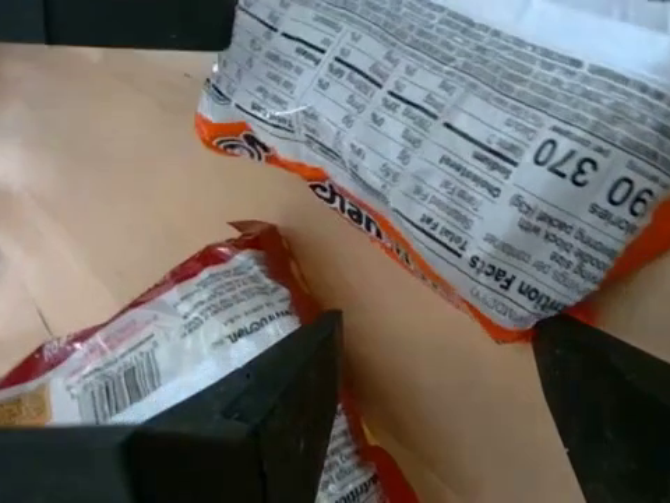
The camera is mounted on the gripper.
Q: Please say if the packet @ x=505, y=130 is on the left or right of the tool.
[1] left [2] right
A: 2
